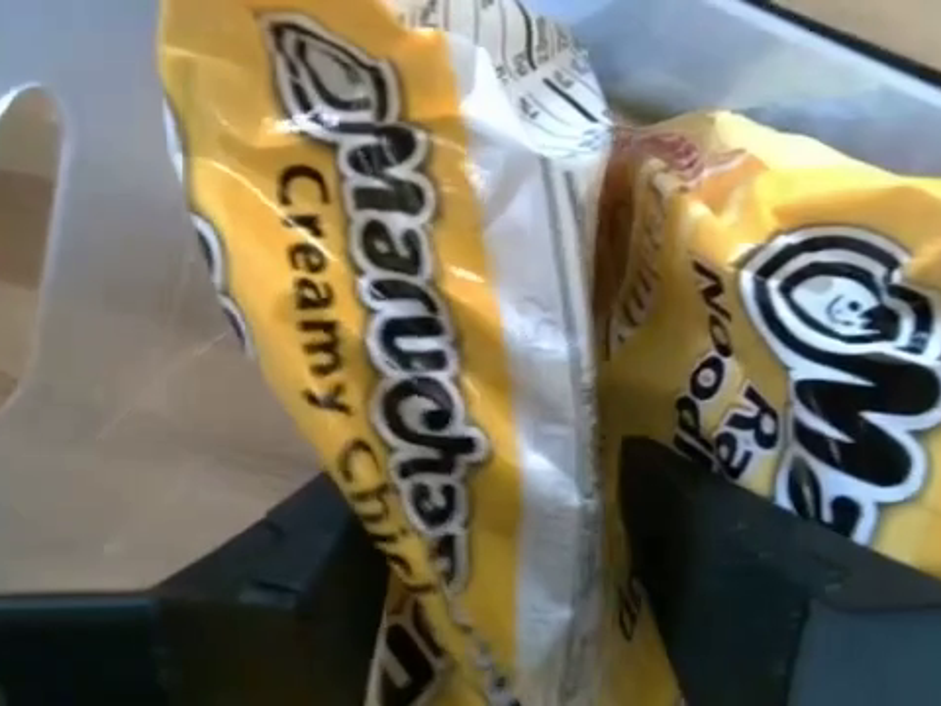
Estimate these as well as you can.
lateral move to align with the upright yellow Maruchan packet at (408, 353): 16 mm left.
